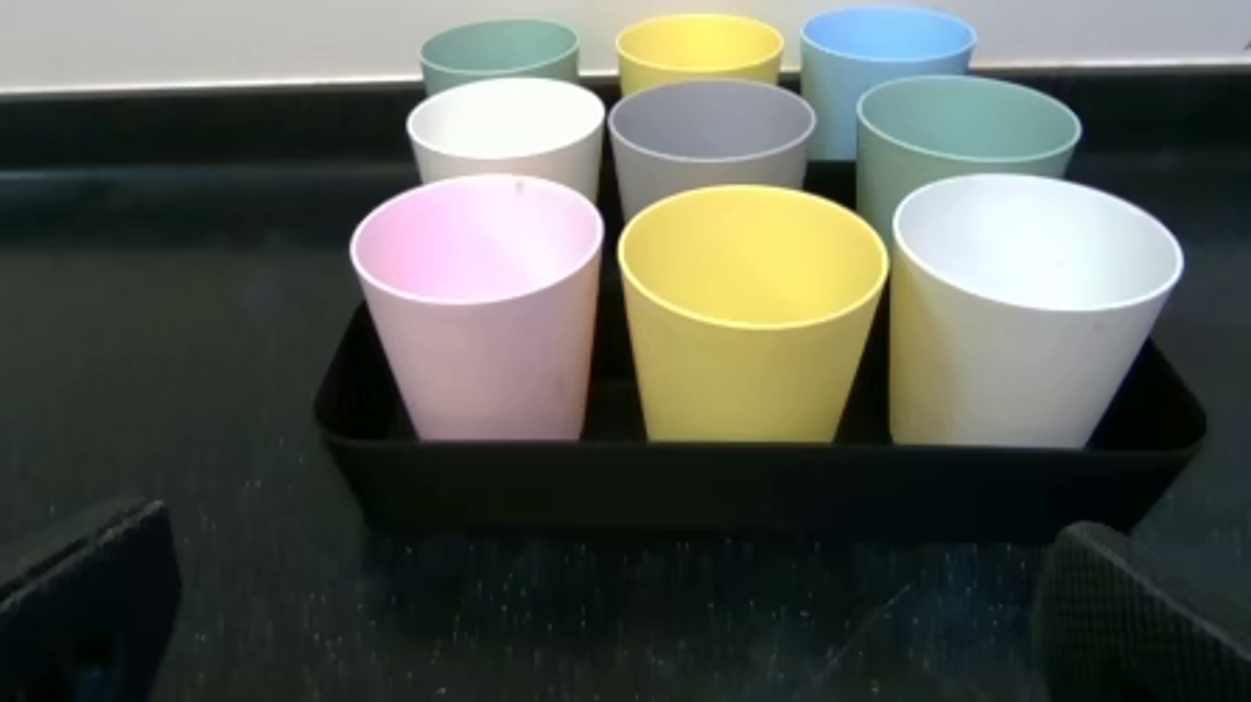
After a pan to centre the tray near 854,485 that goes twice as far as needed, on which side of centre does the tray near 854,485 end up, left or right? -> left
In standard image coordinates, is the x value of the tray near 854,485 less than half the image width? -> no
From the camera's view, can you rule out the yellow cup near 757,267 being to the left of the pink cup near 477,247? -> yes
